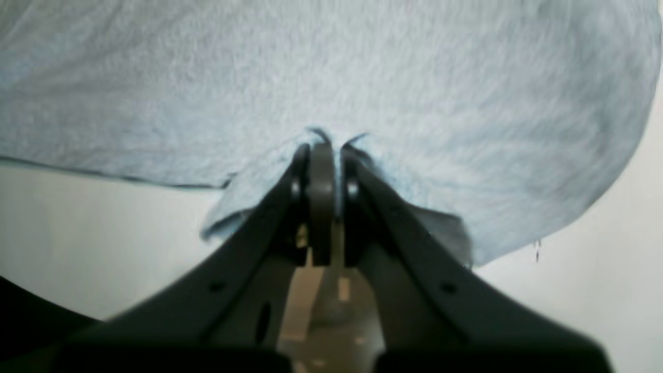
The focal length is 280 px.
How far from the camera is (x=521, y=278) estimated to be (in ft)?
0.540

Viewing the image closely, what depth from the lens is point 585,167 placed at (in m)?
0.152

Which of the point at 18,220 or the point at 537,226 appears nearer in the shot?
the point at 537,226

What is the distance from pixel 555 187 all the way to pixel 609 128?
4.1 cm

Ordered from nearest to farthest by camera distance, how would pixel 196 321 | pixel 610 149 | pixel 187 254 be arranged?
pixel 196 321
pixel 610 149
pixel 187 254

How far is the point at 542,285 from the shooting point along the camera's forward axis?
164 mm

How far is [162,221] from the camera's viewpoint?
24.0cm

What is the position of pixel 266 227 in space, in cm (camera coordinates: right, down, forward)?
(-1.8, 1.1, 7.6)

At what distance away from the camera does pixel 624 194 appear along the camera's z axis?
15.5cm

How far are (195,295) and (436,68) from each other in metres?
0.174

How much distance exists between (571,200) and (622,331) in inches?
3.20

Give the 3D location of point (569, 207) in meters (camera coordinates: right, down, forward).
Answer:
(0.129, 0.011, 0.154)

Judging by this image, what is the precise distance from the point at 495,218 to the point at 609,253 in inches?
2.60

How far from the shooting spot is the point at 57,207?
0.872 feet

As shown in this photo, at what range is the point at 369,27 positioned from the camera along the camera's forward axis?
18.0 cm

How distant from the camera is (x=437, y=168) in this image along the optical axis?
0.168 meters

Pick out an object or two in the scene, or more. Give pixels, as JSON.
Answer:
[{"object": "T-shirt", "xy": [362, 67]}]
